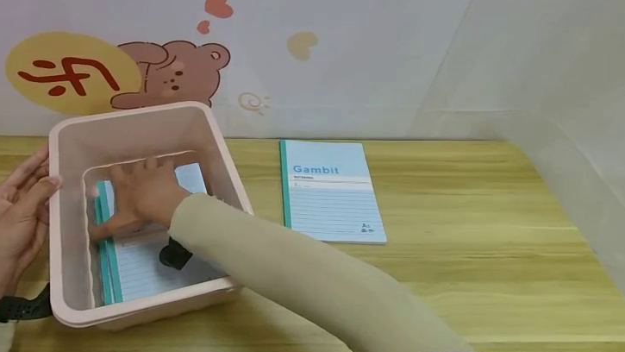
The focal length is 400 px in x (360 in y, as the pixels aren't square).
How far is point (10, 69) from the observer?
46.6cm

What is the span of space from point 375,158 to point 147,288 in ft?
1.434

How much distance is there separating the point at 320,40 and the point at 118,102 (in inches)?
12.67

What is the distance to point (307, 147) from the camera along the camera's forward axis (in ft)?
2.361

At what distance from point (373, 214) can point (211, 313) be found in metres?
0.292

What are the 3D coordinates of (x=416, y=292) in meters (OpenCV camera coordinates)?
(0.132, 0.169, 0.590)

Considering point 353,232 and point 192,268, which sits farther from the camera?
point 353,232

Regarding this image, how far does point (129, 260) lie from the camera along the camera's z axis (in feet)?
1.601

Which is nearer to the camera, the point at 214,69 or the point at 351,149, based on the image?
the point at 214,69

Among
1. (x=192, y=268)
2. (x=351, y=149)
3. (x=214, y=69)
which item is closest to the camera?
(x=192, y=268)

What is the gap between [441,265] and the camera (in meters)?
0.633

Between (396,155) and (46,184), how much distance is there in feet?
1.831

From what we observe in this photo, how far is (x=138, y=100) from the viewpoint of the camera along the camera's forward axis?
58.5 centimetres

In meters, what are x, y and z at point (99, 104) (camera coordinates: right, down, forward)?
(-0.325, -0.120, 0.565)

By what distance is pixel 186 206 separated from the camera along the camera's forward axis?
39.4cm

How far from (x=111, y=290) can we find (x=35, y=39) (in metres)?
0.364

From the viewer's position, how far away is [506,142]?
826mm

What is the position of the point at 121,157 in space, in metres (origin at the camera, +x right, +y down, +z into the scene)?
(-0.272, -0.028, 0.538)

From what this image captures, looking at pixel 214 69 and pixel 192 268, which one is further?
pixel 214 69

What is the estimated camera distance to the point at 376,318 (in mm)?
314

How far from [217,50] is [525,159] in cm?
59.2

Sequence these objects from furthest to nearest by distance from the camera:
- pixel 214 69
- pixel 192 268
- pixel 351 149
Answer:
pixel 351 149 > pixel 214 69 > pixel 192 268

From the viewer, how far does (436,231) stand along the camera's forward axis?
672 mm
